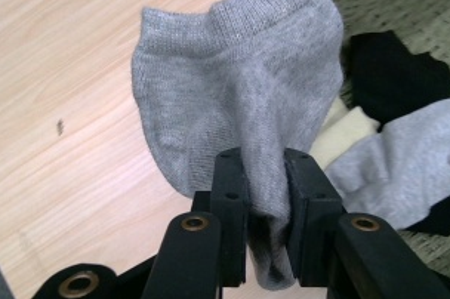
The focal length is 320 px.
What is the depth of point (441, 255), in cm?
26.4
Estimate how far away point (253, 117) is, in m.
0.095
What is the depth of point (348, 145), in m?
0.247
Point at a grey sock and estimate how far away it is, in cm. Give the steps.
Position in the image: (413, 165)
Edge pixels: (395, 120), (445, 197)
Apparent size = √((445 − 395)² + (197 − 120)²) = 92 px
Actual size ≈ 7.0 cm
Distance = focal length × actual size / apparent size = 320 × 7.0 / 92 = 24.3 cm
